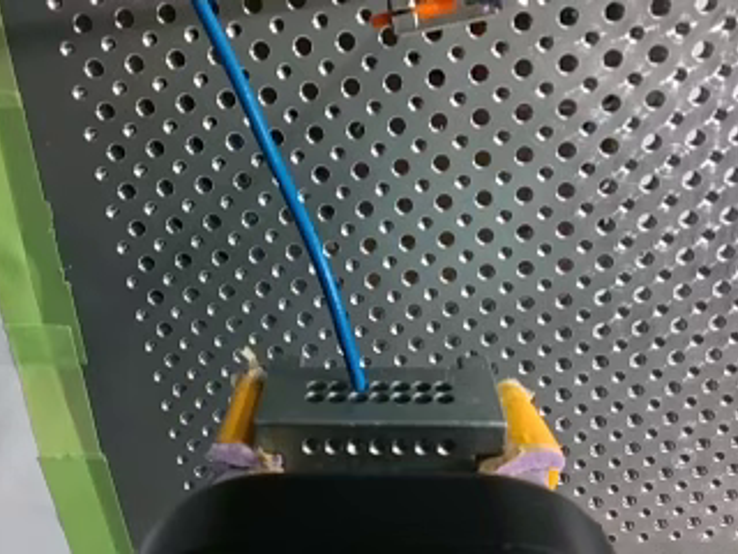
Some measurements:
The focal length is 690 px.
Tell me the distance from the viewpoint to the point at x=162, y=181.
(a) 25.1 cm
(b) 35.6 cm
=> (b)
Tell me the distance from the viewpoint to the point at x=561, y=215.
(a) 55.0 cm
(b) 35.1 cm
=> (b)
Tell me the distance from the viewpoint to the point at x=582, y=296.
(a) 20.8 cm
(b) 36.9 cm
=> (b)
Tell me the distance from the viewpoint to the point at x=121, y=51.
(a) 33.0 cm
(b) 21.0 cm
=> (a)
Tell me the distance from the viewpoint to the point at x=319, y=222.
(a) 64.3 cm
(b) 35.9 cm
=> (b)
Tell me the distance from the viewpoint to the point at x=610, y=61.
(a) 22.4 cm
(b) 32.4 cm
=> (b)
